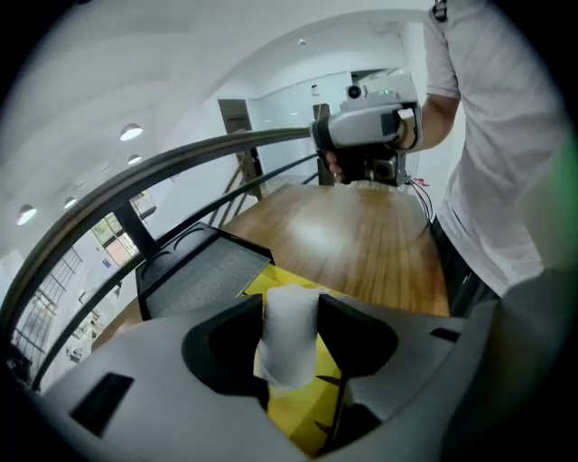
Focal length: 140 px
- Would you say the surface at 200,230 or the surface at 236,201 is farther from the camera? Use a full sentence.
- Given the surface at 200,230 and the surface at 236,201, the farther one from the lens is the surface at 236,201.
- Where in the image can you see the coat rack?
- This image doesn't seem to have a coat rack in it.
- In terms of distance from the camera, does the surface at 213,194 exceed the dark railing seen at 181,160?
- yes
- Along the viewing direction, how far away is the surface at 195,293? (in cm) Tell me briefly.
- The surface at 195,293 sits 16.1 cm from the camera.
